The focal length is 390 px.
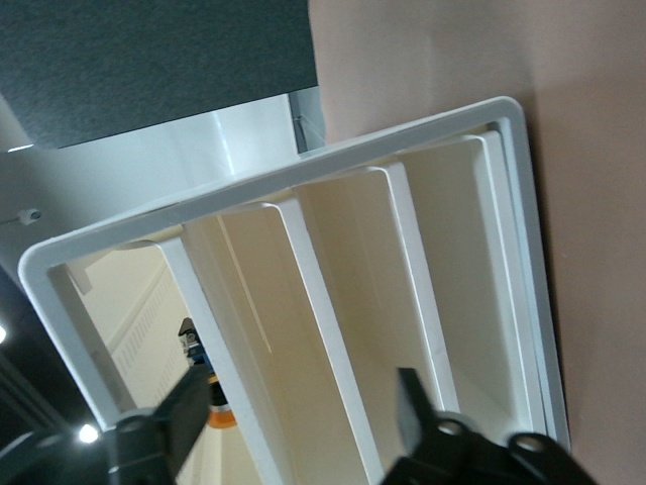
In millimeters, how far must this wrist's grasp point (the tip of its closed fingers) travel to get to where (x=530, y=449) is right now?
91

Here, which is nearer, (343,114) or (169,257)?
(169,257)

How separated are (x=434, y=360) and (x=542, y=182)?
0.449 ft

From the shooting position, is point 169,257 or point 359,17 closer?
point 169,257

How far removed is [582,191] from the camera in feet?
0.731

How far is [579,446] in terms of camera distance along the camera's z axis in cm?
29.3

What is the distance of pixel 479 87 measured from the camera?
0.279 metres

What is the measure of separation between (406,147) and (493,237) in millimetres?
101

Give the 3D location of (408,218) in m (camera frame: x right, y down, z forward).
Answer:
(0.051, -0.017, 0.242)

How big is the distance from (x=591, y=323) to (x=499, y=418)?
0.136m

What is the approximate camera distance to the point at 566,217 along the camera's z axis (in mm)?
240

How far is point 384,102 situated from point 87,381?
1.236 ft

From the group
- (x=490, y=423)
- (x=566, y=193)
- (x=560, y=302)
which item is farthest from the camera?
(x=490, y=423)

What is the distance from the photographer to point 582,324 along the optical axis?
25.5 cm

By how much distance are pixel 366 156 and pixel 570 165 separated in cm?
11.9

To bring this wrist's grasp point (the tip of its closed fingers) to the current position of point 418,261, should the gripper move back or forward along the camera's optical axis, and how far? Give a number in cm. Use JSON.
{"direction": "forward", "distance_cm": 8.5}

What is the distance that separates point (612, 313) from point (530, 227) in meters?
0.068

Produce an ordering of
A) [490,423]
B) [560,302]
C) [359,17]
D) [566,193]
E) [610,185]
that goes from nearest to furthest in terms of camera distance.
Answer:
[610,185] < [566,193] < [560,302] < [490,423] < [359,17]

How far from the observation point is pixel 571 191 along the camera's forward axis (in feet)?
0.754

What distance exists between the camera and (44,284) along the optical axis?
0.193m

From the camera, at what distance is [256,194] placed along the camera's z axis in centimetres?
21.0

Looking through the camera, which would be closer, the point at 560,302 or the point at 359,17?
the point at 560,302

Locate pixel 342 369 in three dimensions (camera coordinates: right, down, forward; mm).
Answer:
(10, 77, 245)

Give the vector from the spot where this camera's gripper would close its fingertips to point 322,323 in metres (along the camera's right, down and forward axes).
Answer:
(0.008, -0.016, 0.071)

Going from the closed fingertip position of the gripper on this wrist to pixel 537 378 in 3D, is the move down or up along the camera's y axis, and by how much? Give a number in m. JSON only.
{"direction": "down", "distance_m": 0.037}

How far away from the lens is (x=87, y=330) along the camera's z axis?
0.692ft

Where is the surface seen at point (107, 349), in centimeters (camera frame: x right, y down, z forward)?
(-12.7, 5.9, 22.6)
